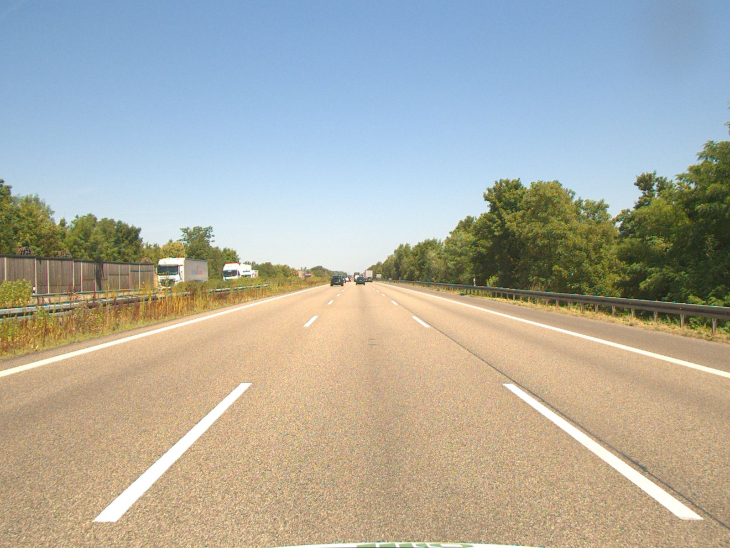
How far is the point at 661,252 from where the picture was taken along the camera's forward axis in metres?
32.2

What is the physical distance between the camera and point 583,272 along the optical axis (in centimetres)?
4416

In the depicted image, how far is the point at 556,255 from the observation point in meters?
51.3

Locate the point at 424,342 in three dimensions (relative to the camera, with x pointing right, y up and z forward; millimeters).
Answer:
(1372, -1516, 17031)

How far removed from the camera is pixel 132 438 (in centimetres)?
706

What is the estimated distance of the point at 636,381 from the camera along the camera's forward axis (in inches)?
428

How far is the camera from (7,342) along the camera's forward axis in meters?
14.4

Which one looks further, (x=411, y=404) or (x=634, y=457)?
(x=411, y=404)

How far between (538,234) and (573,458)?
150 feet

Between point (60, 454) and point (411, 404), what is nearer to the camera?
point (60, 454)

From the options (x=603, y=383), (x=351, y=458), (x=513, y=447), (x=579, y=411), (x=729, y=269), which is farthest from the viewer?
(x=729, y=269)

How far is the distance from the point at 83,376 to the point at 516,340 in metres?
10.2

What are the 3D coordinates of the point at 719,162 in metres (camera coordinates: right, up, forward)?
(13.31, 3.98, 27.40)

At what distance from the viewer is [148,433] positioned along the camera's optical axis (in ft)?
23.9

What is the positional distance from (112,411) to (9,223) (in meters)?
61.0

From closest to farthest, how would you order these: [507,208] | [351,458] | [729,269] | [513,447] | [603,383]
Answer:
[351,458]
[513,447]
[603,383]
[729,269]
[507,208]

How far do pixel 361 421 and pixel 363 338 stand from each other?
1024 cm

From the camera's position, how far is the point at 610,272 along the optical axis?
46200 mm

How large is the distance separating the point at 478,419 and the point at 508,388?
234cm

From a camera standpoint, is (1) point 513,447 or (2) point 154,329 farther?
(2) point 154,329

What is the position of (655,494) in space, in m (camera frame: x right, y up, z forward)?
(2.06, -1.49, 5.20)

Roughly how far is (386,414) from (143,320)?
16626mm

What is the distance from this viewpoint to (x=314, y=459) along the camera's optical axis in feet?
20.2
